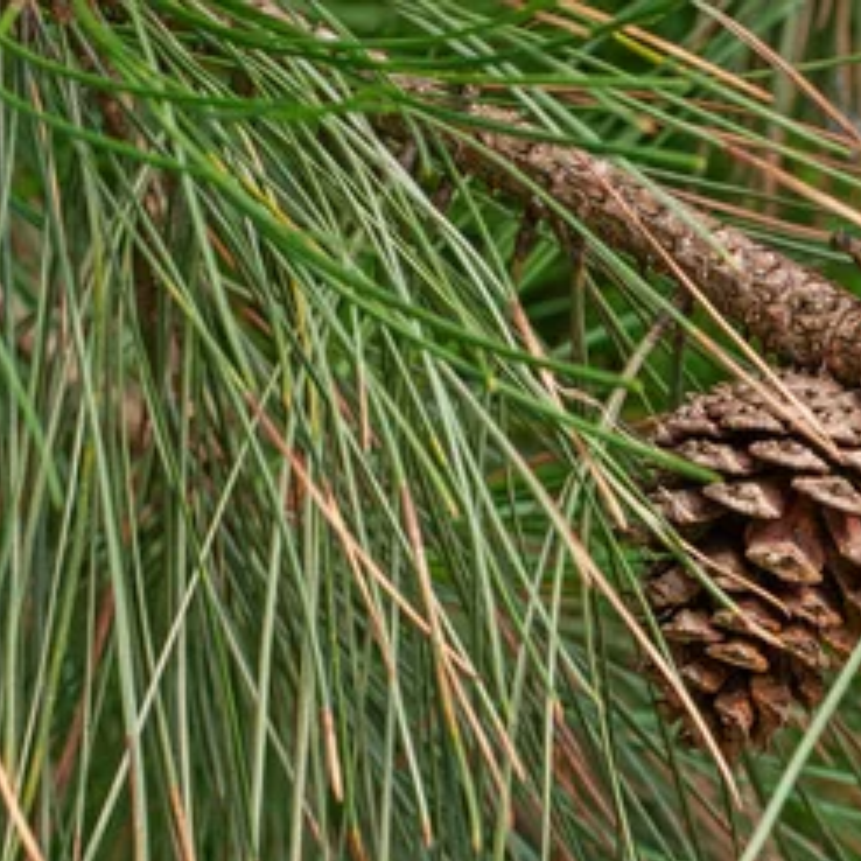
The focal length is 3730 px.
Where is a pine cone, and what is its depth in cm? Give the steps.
Position in the image: (778, 544)
Endpoints: (726, 747), (820, 379)
Span in the image = √((820 - 726)² + (747 - 379)²) = 380 px
True span ≈ 8.7 cm
Depth = focal length · true span / span in the image = 3730 · 8.7 / 380 = 85.4 cm
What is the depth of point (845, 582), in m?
0.866
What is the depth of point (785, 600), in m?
0.855
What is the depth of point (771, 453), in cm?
84.8
